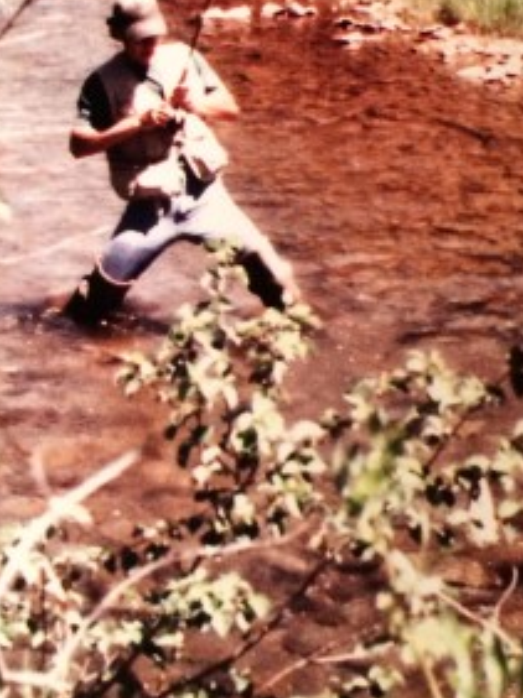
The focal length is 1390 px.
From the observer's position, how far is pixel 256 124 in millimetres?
11904

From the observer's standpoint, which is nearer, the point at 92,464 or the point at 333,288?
the point at 92,464

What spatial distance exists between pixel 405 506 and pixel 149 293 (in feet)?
21.0

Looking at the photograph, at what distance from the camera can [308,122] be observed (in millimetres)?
11877

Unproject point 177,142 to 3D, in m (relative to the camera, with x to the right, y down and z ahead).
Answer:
(-0.45, -1.10, 7.36)

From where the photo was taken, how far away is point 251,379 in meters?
3.44

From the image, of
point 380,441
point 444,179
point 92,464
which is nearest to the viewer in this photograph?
point 380,441

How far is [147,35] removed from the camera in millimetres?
7113

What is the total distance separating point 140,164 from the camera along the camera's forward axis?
752 cm

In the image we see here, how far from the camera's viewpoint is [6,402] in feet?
23.9

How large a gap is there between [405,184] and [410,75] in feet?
9.87

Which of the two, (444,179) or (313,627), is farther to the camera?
(444,179)

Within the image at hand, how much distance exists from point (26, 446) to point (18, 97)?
602 cm

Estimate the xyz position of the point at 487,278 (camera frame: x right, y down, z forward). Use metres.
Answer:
(1.39, -0.43, 8.51)

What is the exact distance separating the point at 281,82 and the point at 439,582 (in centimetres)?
1139

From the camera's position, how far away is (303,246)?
9.21 meters

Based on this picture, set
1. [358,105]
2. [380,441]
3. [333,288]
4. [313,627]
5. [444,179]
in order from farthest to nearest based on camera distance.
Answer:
[358,105]
[444,179]
[333,288]
[313,627]
[380,441]

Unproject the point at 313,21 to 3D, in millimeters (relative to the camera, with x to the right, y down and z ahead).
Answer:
(575, -3661, 15299)

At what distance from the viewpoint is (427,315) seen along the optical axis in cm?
805

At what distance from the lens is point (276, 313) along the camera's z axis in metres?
3.52

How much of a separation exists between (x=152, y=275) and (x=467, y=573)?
393cm

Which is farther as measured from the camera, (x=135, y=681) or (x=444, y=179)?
(x=444, y=179)

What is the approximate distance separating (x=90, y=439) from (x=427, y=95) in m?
6.49
